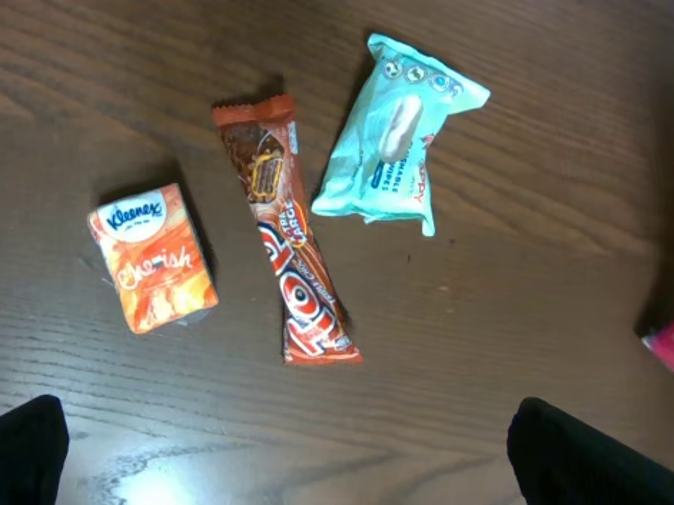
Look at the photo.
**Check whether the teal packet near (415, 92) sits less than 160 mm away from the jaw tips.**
No

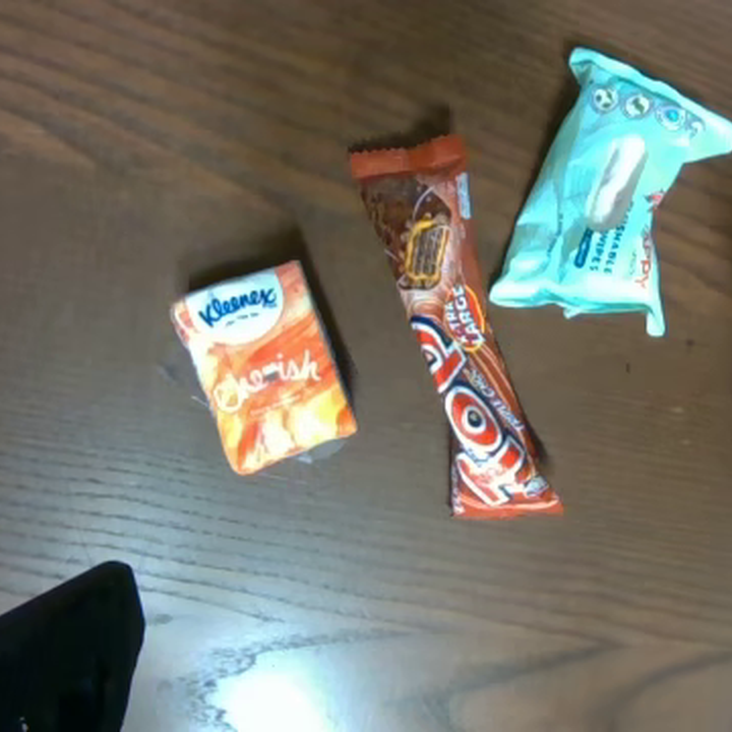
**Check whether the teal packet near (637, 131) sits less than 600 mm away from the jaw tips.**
Yes

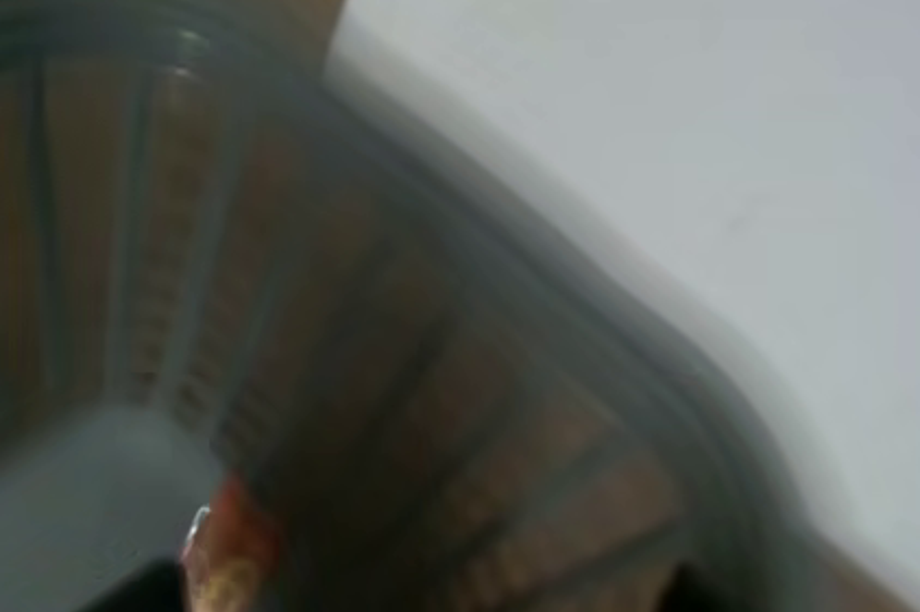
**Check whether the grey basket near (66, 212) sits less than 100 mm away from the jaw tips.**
No

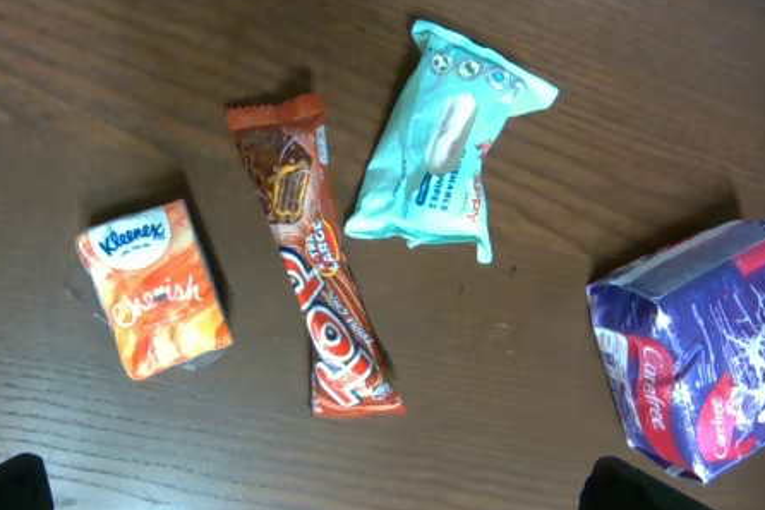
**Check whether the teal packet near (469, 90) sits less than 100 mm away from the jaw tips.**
No

